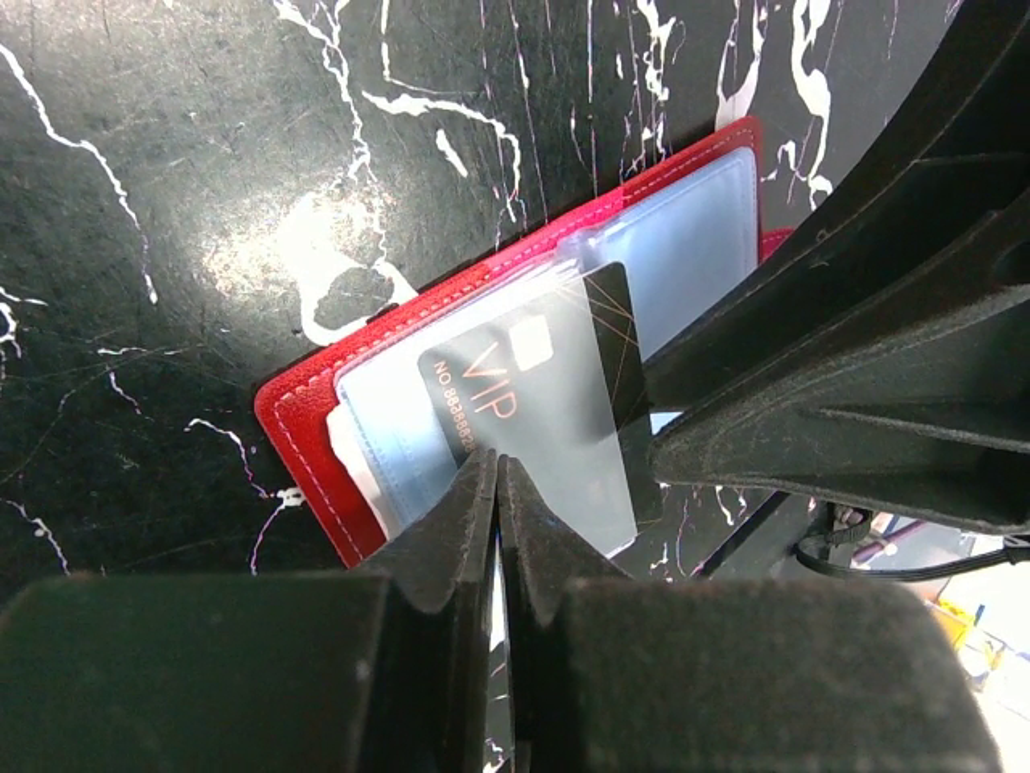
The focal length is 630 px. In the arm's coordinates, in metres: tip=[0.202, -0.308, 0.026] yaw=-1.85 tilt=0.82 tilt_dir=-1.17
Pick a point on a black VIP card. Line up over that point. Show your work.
Black VIP card: pixel (531, 379)
Spot straight below the gripper: (463, 449)
Gap right in the picture ≈ 0.012 m
Gap up in the picture ≈ 0.019 m
Picture right, in the arm's axes = (cos(yaw), sin(yaw)) = (cos(-1.85), sin(-1.85)) = (-0.276, -0.961)
Picture up, in the arm's axes = (-sin(yaw), cos(yaw)) = (0.961, -0.276)
Move = gap right × picture right + gap up × picture up = 0.012 × (-0.276, -0.961) + 0.019 × (0.961, -0.276) = (0.015, -0.017) m
Target = tip + move = (0.202, -0.308) + (0.015, -0.017) = (0.217, -0.325) m
Length of the move = √(0.015² + (-0.017)²) = 0.023 m
Lined up before moving (within 0.02 m)? 0.023 ≥ 0.02, so no
